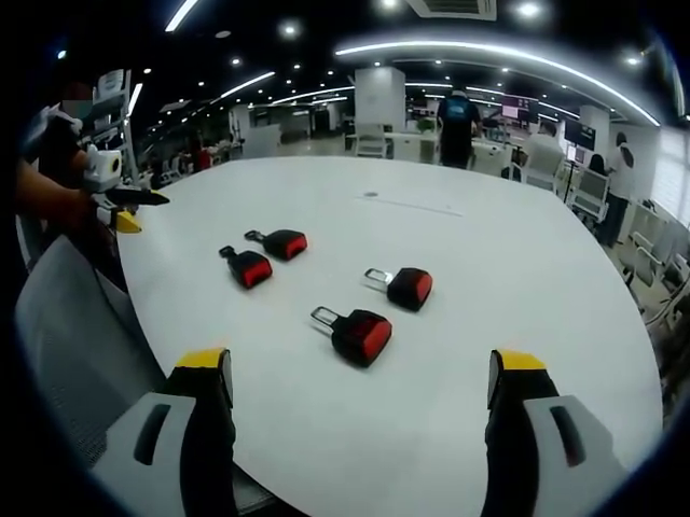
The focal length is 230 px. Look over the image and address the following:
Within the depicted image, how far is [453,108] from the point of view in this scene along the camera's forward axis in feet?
7.944

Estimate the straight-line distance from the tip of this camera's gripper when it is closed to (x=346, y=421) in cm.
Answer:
9.1

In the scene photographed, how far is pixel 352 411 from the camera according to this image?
0.167 m

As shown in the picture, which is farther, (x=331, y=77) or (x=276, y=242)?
(x=331, y=77)

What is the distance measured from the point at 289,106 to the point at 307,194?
6.029 metres

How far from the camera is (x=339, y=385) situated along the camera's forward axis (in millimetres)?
192

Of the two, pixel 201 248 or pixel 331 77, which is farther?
pixel 331 77

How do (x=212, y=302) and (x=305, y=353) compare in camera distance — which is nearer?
(x=305, y=353)

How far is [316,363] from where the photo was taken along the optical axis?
21.3 cm

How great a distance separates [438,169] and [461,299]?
0.859 meters

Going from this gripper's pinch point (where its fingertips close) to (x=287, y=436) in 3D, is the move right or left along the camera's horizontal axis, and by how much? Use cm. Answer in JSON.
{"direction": "left", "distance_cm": 6.0}

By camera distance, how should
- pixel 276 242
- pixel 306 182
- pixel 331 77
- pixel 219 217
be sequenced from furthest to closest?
pixel 331 77 → pixel 306 182 → pixel 219 217 → pixel 276 242

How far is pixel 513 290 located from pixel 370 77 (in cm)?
549.1

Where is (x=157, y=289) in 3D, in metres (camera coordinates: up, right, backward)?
(-0.067, -0.369, -0.311)

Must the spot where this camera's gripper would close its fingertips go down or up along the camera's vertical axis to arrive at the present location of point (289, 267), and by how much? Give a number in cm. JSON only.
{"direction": "up", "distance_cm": 3.9}

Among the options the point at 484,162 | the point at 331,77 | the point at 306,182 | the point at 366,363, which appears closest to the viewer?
the point at 366,363

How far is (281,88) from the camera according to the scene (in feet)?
15.568

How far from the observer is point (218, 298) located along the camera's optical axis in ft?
0.969

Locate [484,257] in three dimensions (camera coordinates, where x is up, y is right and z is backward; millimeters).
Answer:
(-7, 235, -356)

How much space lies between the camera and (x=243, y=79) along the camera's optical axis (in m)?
4.096

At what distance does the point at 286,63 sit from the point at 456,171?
5.651m

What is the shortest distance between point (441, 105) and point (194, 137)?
544.3cm

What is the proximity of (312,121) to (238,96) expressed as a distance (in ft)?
7.215

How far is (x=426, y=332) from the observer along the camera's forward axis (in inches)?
9.46

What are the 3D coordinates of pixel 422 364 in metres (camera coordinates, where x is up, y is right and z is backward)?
(-0.113, 0.071, -0.205)

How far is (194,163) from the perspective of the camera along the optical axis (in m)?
3.465

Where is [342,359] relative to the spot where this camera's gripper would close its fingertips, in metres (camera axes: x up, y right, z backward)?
(-0.047, -0.014, -0.092)
